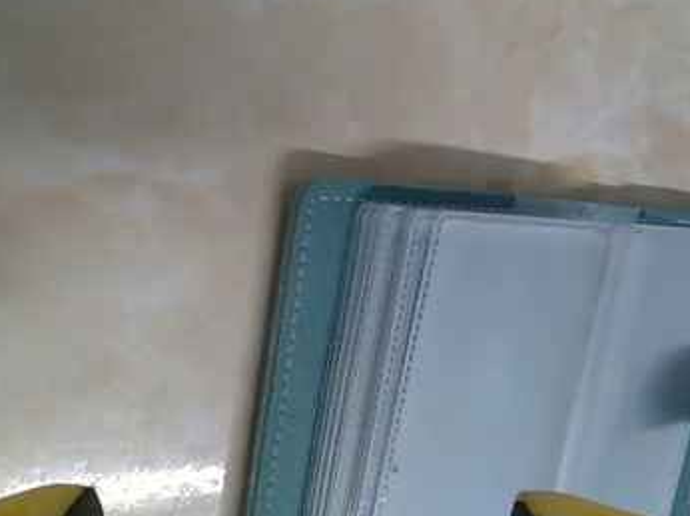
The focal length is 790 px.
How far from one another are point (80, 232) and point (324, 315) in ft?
0.161

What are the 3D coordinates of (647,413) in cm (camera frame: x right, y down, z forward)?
(8.0, 4.1, 21.5)

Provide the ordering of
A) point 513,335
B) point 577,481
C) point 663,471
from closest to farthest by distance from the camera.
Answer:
point 513,335, point 577,481, point 663,471

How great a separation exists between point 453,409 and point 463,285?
0.089ft

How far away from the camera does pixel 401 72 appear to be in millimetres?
155

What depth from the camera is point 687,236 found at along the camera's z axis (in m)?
0.206

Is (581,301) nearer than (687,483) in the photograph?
Yes

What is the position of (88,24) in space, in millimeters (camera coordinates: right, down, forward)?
(-39, -36, 118)

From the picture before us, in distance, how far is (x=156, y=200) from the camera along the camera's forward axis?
13.1 centimetres

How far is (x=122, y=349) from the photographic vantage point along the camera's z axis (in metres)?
0.134

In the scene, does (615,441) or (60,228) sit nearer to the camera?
(60,228)

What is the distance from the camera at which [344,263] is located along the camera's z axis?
0.150m

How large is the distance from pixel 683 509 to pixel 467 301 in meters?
0.132

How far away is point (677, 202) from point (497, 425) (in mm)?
90

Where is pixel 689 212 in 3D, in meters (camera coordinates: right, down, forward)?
(0.088, -0.012, 0.206)

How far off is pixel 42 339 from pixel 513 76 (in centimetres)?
11.1

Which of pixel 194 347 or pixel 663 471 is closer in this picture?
pixel 194 347

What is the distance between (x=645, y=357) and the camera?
207 mm

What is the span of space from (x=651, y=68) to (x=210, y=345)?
0.431 feet

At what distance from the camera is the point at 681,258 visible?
8.11 inches

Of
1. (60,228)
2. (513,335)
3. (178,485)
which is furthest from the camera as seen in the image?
(513,335)

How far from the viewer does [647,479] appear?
22.4cm

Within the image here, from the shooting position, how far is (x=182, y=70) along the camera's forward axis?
128mm
